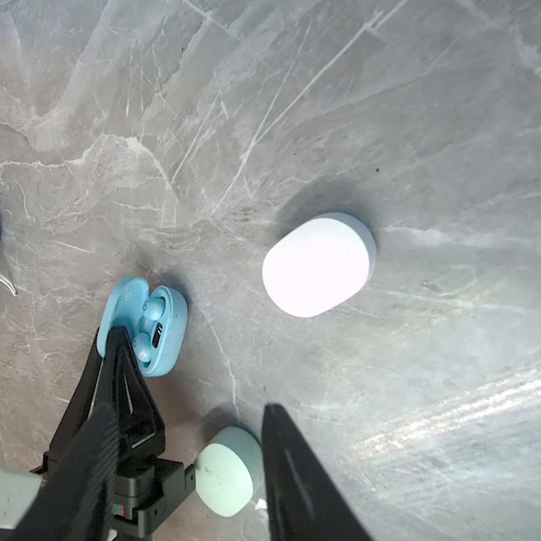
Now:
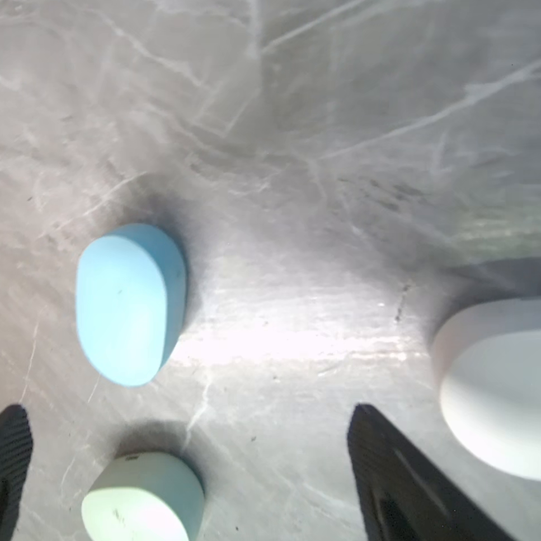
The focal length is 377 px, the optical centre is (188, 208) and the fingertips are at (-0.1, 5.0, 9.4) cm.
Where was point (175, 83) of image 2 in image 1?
[148, 214]
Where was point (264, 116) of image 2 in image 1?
[183, 208]
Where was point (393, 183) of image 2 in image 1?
[240, 209]
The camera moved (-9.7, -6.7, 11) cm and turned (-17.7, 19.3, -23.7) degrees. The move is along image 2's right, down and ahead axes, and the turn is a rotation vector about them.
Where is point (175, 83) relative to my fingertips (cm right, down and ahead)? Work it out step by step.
Same point in image 1: (148, 214)
Lens distortion: small
Corrected for the turn = (148, 214) rotated by (17.7, -19.3, 23.7) degrees = (34, 42)
Parallax in x = 34 - 175 = -141 px
Pixels from centre = 34 - 188 = -154 px
Depth = (focal length × move right - pixels from centre × move ahead) / parallax = (377 × (-9.7) - (-154) × 11) / (-141) = (-3656.9 - (-1694)) / (-141) = -1962.9 / (-141) = 13.9 cm
Right of the camera ≈ -0.5 cm
Down from the camera ≈ -4.3 cm
From the fingertips = (right, down, depth) - fingertips = (-0.5, -4.3, 13.9) - (-0.1, 5.0, 9.4) = (-0.4, -9.3, 4.5) cm
Between the fingers? no
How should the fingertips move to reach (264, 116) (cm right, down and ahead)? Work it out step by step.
Same point in image 1: (183, 208)
Lens distortion: small
Corrected for the turn = (183, 208) rotated by (17.7, -19.3, 23.7) degrees = (76, 55)
Parallax in x = 76 - 264 = -188 px
Pixels from centre = 76 - 188 = -112 px
Depth = (focal length × move right - pixels from centre × move ahead) / parallax = (377 × (-9.7) - (-112) × 11) / (-188) = (-3656.9 - (-1232)) / (-188) = -2424.9 / (-188) = 12.9 cm
Right of the camera ≈ 2.6 cm
Down from the camera ≈ -2.9 cm
From the fingertips = (right, down, depth) - fingertips = (2.6, -2.9, 12.9) - (-0.1, 5.0, 9.4) = (2.7, -7.9, 3.5) cm
Between the fingers? no
